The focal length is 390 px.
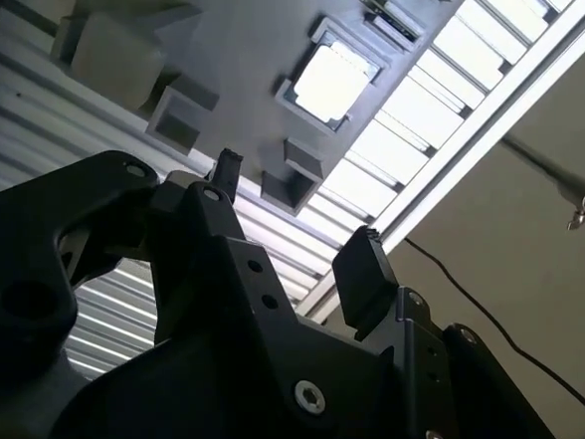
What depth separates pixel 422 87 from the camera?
0.302 meters

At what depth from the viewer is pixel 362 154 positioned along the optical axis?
33.0 centimetres

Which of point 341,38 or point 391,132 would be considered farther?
point 391,132

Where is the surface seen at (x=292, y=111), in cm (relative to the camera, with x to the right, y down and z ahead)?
(0.0, -8.2, 30.1)

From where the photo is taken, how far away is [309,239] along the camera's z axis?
37.3 centimetres

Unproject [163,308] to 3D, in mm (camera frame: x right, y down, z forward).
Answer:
(-32, 22, 96)

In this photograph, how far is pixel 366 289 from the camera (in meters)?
0.131

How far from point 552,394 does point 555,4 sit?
2.194 m

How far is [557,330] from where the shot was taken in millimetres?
1641

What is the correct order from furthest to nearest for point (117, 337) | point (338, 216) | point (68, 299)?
point (117, 337)
point (338, 216)
point (68, 299)

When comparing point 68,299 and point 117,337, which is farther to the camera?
point 117,337

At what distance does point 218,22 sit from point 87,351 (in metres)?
0.387

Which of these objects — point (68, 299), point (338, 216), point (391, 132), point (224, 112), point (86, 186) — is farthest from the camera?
point (338, 216)

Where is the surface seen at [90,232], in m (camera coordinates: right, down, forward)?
(-0.044, 0.003, 0.084)

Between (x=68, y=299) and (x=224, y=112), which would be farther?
(x=224, y=112)

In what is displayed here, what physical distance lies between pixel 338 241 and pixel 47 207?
315mm

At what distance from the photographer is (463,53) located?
0.290 meters

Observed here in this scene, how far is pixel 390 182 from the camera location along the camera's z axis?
1.134 ft

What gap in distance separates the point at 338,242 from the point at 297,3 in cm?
20.6

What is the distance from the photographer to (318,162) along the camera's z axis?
31.5 centimetres

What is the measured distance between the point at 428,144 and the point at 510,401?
266 millimetres

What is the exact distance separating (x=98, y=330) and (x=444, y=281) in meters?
1.329

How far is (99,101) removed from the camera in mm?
297
